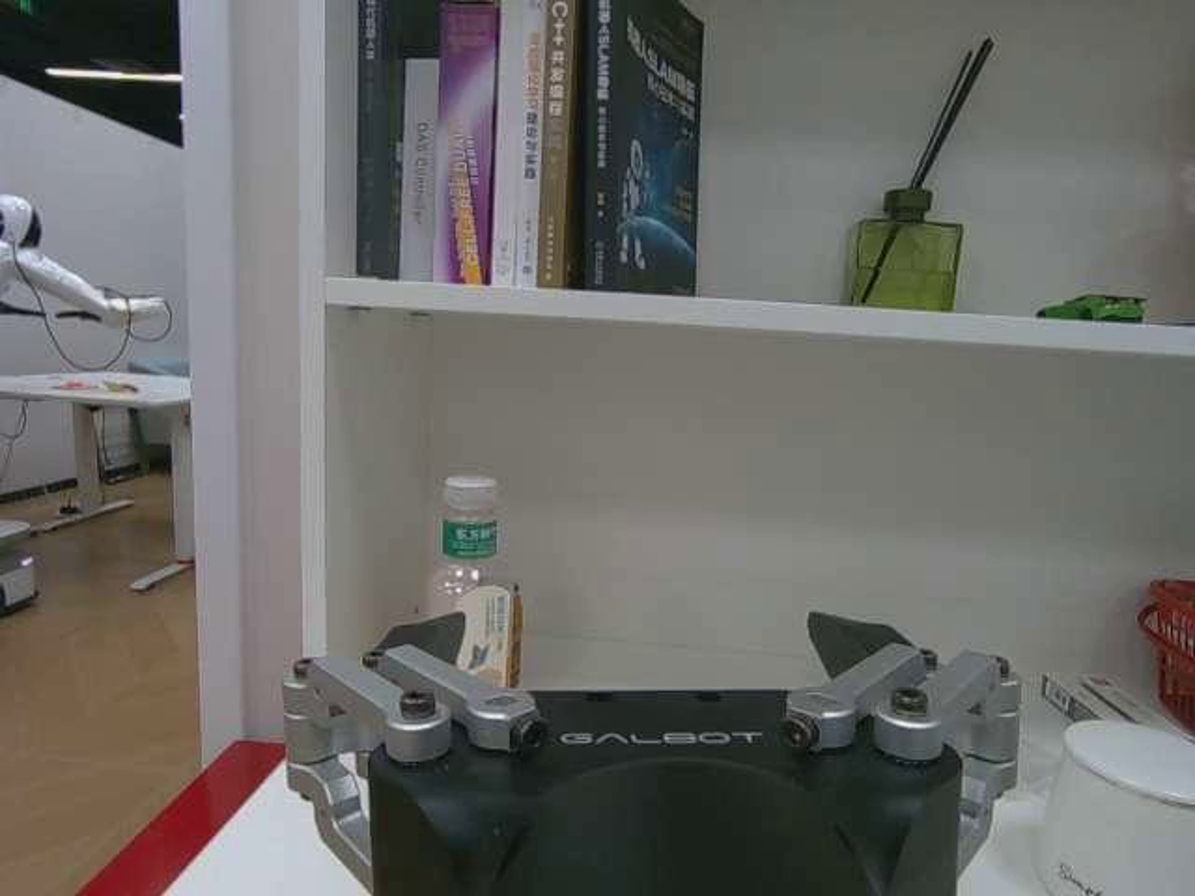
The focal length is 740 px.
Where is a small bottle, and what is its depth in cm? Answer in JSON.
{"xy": [915, 275], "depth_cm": 63.0}
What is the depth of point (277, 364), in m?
0.739
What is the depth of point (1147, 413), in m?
0.670
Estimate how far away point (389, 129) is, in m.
0.525
